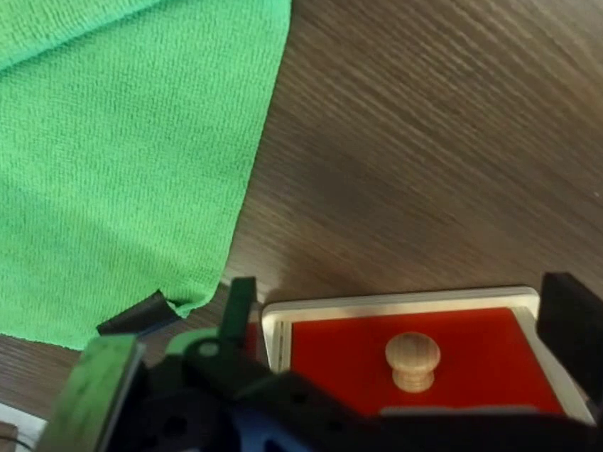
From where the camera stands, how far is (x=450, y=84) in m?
0.23

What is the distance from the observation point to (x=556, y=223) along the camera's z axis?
25.9cm

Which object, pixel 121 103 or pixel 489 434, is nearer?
pixel 489 434

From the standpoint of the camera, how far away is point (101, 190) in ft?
0.85

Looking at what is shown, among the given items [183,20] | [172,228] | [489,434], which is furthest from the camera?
[172,228]

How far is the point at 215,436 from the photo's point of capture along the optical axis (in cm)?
11.2

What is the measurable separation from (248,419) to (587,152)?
215 mm

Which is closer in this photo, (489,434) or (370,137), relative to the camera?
(489,434)

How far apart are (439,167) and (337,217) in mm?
56

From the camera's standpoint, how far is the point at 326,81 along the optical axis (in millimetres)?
231

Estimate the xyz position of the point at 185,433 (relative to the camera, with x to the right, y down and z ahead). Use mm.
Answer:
(-24, 44, 110)

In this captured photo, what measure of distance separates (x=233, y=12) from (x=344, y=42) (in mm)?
48

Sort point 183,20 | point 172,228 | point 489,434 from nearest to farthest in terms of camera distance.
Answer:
point 489,434
point 183,20
point 172,228

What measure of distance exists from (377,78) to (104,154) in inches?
5.21

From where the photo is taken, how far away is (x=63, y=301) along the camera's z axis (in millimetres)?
295

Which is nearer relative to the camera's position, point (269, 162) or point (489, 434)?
point (489, 434)

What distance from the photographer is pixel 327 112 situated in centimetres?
23.8

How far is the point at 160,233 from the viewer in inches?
10.68

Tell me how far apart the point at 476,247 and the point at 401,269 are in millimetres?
41

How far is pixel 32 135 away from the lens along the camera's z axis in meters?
0.25

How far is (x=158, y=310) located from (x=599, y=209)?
0.23m

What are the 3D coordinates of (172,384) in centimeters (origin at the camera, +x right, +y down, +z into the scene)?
(-2.7, 3.4, 11.1)

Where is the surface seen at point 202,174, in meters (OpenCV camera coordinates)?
(-0.048, -0.025, 0.255)
